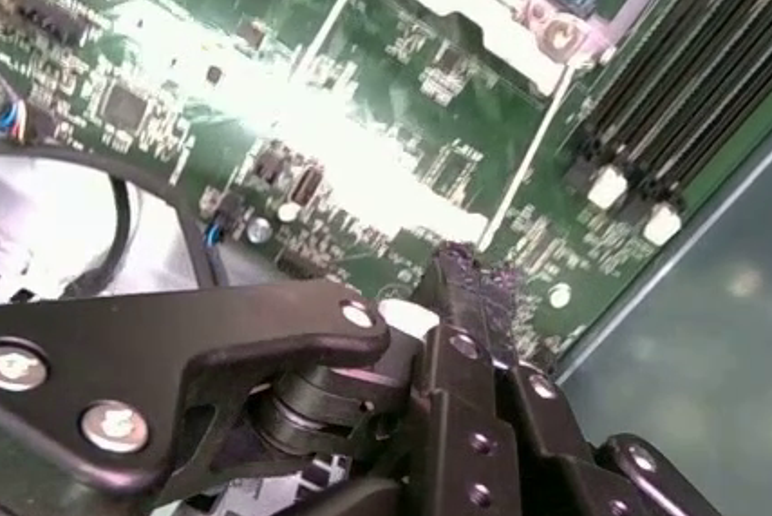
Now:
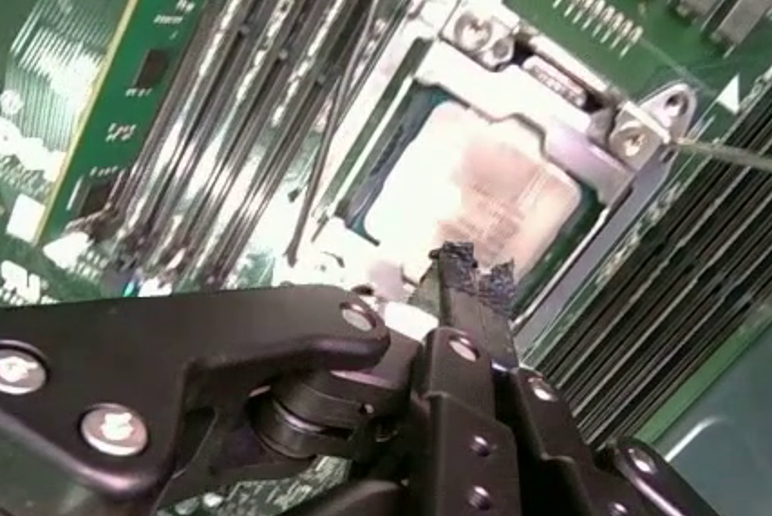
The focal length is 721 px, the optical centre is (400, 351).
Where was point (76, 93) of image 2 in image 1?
out of view
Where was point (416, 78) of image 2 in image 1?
out of view
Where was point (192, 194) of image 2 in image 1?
out of view
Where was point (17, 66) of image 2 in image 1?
out of view
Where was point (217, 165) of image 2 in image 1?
out of view
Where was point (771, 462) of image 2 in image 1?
out of view
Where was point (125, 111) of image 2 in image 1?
out of view
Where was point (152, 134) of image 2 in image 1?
out of view
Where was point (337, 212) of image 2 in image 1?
out of view
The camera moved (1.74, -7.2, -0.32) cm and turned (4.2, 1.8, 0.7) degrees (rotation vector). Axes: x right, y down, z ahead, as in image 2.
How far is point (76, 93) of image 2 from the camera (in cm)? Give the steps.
Same point in image 1: out of view, so can't triangulate
Depth by eye ≈ 17.6 cm
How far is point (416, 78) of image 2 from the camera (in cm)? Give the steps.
Same point in image 1: out of view, so can't triangulate
Depth by eye ≈ 16.8 cm
